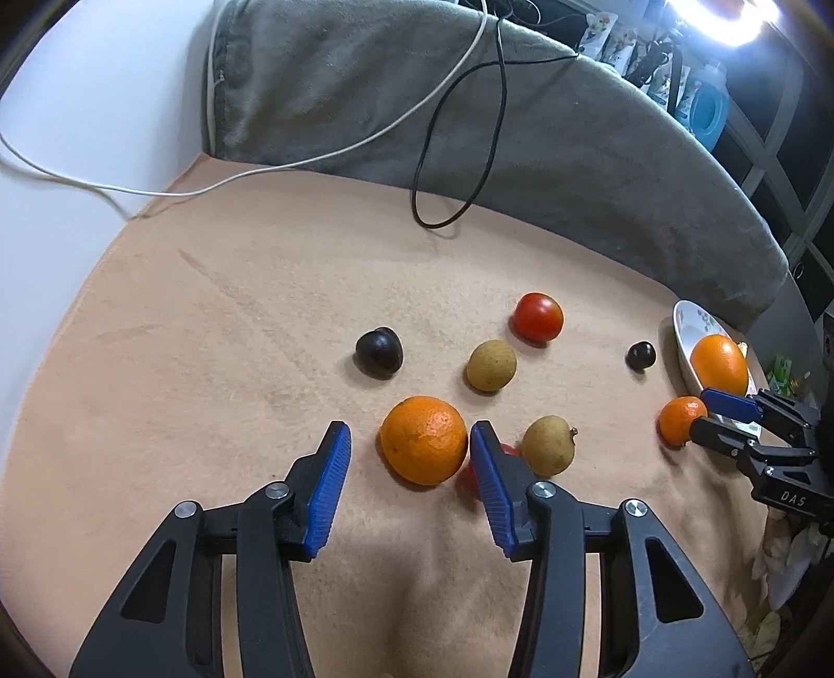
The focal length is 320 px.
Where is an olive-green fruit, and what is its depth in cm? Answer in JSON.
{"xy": [490, 368], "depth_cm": 15.6}
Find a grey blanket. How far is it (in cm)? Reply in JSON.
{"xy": [592, 163], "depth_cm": 23.1}
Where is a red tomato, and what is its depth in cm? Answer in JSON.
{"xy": [537, 318], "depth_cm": 18.2}
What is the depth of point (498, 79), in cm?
18.7
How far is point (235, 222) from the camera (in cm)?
19.7
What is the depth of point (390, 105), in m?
0.215
